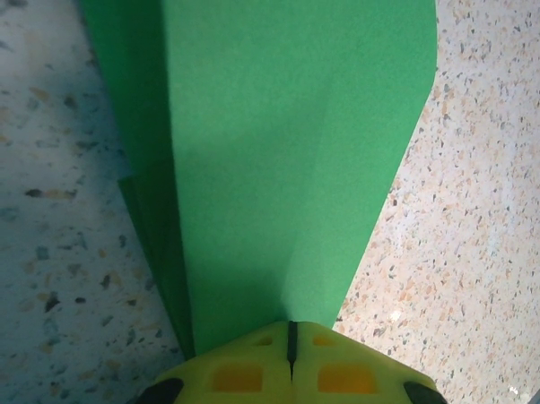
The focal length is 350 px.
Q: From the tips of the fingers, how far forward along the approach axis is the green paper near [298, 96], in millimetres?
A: It's 8mm.
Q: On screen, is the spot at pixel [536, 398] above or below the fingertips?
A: The spot at pixel [536, 398] appears below the fingertips in the picture.
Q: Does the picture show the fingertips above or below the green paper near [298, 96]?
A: The fingertips appear below the green paper near [298, 96] in the picture.
